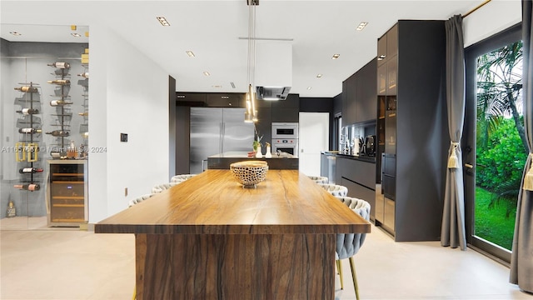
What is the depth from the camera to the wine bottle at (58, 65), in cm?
379.9
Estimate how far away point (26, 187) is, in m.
3.805
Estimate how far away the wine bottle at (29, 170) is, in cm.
380.5
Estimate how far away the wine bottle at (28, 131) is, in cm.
377.9
